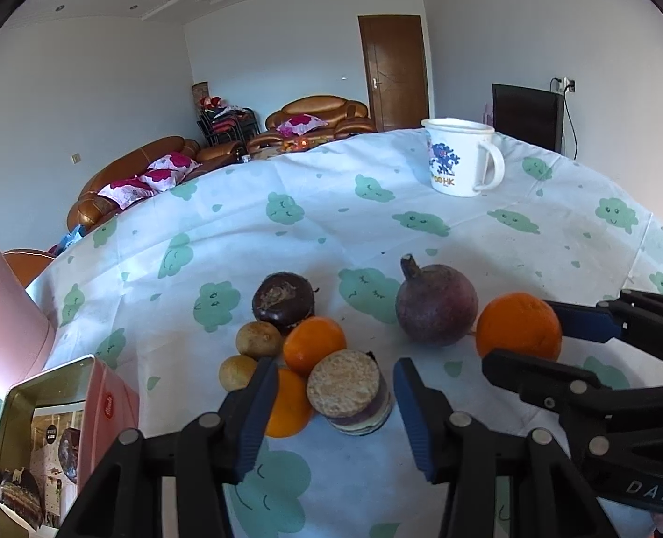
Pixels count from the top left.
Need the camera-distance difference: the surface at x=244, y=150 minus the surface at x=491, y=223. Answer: 114 in
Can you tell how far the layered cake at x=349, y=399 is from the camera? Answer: 4 in
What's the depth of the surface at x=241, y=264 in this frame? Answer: 11 in
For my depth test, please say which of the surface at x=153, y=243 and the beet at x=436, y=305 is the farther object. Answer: The surface at x=153, y=243
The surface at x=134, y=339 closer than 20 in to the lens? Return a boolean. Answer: True
